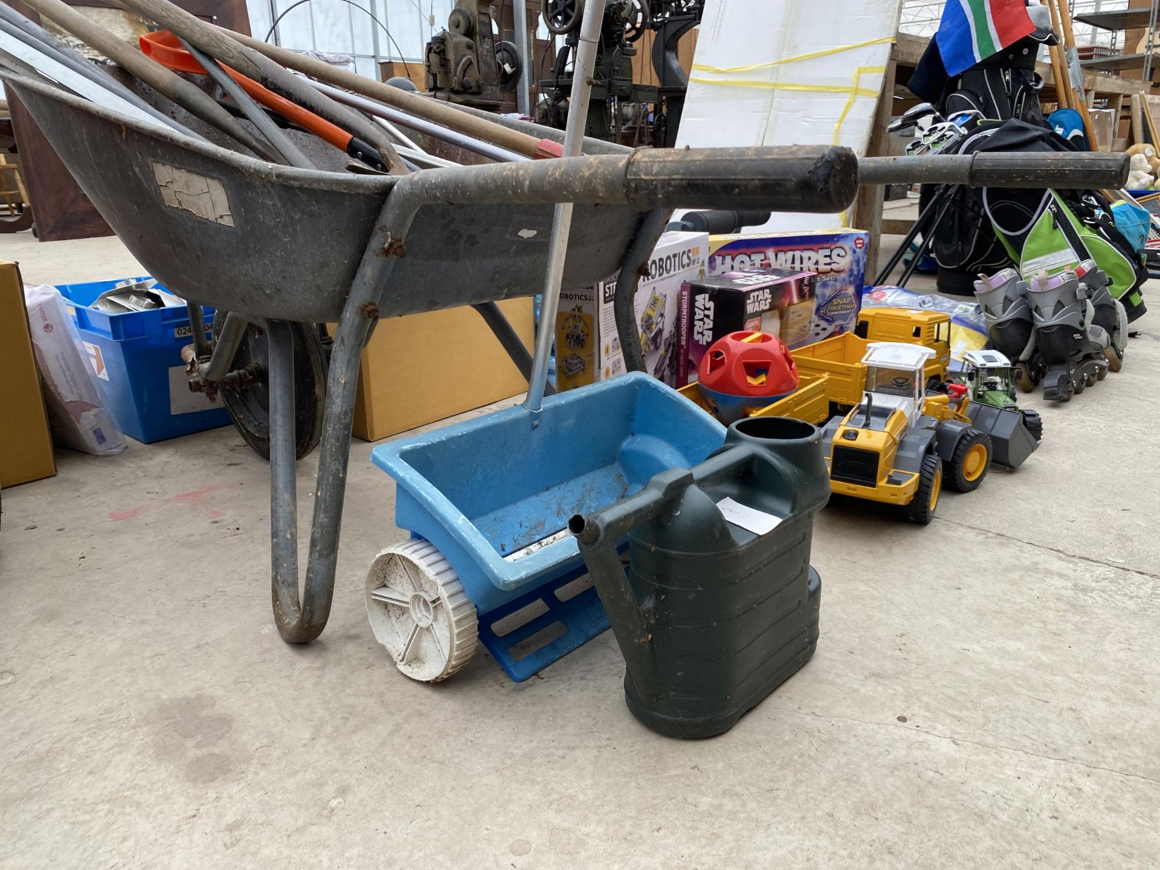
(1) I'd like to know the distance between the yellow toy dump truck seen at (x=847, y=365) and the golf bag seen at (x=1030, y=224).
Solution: 1.15m
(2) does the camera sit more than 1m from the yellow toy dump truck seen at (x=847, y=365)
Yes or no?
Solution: Yes
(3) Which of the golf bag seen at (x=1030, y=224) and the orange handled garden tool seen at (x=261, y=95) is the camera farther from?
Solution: The golf bag
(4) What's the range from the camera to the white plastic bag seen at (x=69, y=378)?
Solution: 2.08m
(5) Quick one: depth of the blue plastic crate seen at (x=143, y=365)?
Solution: 2.17m
